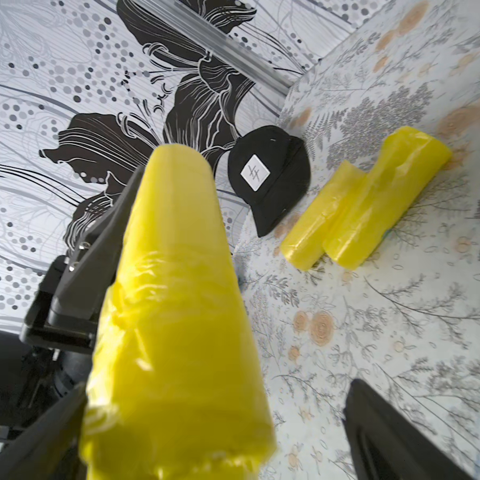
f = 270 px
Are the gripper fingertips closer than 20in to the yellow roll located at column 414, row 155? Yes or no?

Yes

